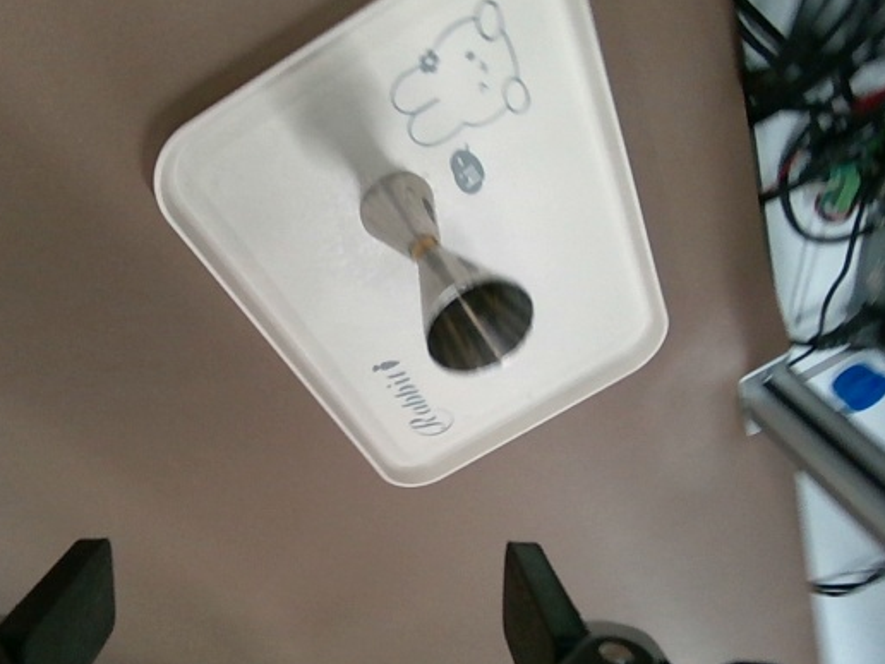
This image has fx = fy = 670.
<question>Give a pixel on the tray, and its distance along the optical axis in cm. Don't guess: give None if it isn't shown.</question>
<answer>x=258, y=170, 32.3 cm</answer>
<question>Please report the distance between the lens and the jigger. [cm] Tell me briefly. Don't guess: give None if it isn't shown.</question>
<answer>Approximately 28.6 cm.</answer>
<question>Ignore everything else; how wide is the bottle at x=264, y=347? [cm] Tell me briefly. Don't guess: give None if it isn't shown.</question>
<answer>None</answer>
